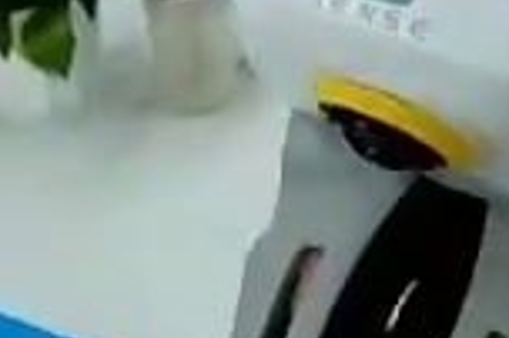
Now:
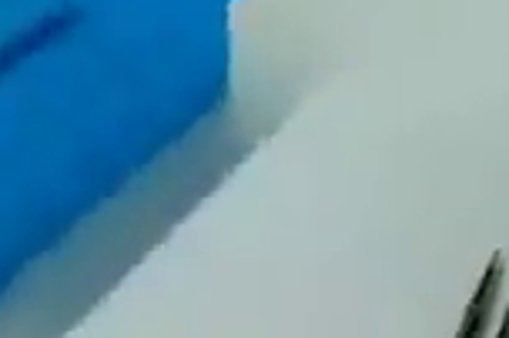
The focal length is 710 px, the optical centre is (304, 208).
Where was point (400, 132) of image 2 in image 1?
out of view
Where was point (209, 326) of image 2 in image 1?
out of view
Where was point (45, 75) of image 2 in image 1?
out of view
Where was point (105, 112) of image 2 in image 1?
out of view
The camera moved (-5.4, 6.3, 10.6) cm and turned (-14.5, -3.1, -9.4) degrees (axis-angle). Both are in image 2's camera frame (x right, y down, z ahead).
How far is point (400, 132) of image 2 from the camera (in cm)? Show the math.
In image 1: out of view, so can't triangulate
Depth by eye ≈ 26.8 cm
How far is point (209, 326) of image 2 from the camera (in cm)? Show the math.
In image 1: out of view, so can't triangulate
Depth by eye ≈ 20.6 cm
